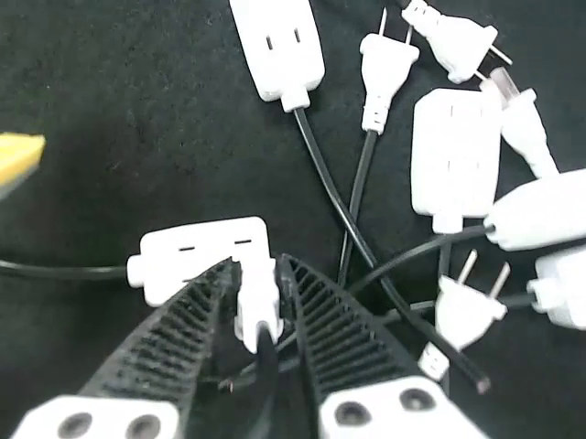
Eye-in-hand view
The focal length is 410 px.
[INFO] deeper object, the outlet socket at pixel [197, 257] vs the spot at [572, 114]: The spot at [572, 114].
